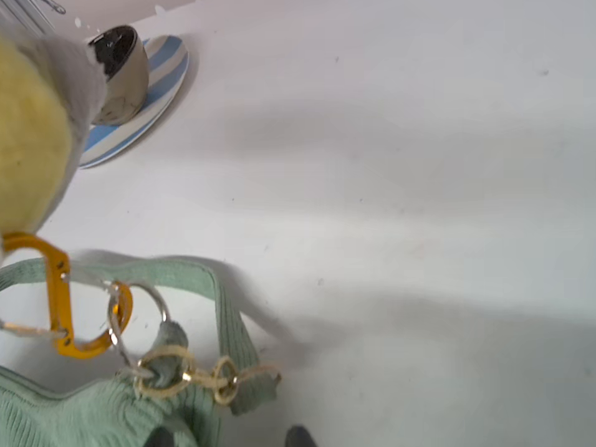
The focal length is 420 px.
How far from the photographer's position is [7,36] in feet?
0.265

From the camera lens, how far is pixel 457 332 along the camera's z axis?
8.50 inches

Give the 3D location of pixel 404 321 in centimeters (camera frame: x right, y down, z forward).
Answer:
(5.1, 4.6, 22.6)

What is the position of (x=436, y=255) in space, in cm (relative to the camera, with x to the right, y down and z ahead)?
(7.0, 1.5, 23.9)

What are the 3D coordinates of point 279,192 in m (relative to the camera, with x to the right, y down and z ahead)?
(-0.015, -0.021, 0.301)

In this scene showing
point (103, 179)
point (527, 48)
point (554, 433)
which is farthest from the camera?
point (103, 179)

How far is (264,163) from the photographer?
32.3 cm

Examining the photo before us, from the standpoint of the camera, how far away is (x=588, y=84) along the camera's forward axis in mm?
265

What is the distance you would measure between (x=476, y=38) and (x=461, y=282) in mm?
176

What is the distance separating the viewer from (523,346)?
0.205 m

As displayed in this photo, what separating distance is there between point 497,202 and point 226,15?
0.378 metres

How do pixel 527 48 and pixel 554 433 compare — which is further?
pixel 527 48

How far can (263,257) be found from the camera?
275mm

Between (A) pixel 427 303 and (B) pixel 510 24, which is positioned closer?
(A) pixel 427 303

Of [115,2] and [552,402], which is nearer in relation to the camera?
[552,402]

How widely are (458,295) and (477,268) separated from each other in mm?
17

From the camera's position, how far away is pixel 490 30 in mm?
315

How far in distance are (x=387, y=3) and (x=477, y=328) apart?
0.909ft

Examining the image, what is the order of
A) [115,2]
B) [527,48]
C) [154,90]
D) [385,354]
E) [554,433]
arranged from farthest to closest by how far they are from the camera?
1. [115,2]
2. [154,90]
3. [527,48]
4. [385,354]
5. [554,433]

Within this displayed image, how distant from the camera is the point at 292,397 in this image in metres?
0.223

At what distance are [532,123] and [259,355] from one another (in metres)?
0.198

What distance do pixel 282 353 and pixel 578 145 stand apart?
18.7 centimetres

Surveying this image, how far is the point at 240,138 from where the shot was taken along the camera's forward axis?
0.350m
